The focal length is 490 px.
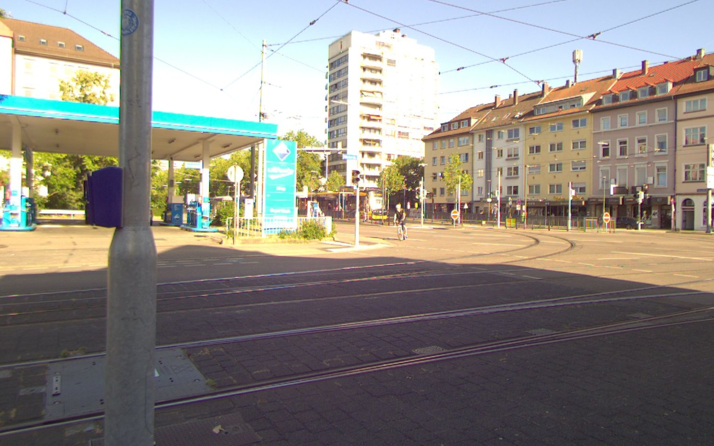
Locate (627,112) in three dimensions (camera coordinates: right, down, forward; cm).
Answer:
(3258, -1281, 5964)

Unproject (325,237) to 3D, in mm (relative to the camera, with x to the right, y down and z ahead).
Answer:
(-1301, 583, 19941)

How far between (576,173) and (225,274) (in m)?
64.7

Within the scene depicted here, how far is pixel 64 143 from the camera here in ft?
97.7

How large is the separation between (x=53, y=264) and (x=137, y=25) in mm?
12156

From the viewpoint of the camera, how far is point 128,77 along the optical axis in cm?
151

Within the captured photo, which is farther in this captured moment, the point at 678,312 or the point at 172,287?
the point at 172,287

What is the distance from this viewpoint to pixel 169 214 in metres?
31.3

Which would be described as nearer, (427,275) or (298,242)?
(427,275)

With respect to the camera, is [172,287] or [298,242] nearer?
[172,287]

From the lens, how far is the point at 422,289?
8.10 metres

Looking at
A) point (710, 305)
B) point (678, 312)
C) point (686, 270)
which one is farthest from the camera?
point (686, 270)

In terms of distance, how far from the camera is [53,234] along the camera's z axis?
17.6 metres

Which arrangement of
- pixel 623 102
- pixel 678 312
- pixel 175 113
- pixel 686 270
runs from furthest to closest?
pixel 623 102
pixel 175 113
pixel 686 270
pixel 678 312

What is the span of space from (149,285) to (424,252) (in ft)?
28.7

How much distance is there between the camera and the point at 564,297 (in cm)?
775

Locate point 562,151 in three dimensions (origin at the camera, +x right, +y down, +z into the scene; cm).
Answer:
(2785, -941, 6717)

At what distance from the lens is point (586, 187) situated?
2530 inches

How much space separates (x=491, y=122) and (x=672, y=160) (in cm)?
2701

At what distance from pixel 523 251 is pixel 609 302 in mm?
8218

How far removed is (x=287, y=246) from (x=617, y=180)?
56328 mm

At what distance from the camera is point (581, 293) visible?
805 cm

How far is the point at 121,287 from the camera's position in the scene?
7.75 m
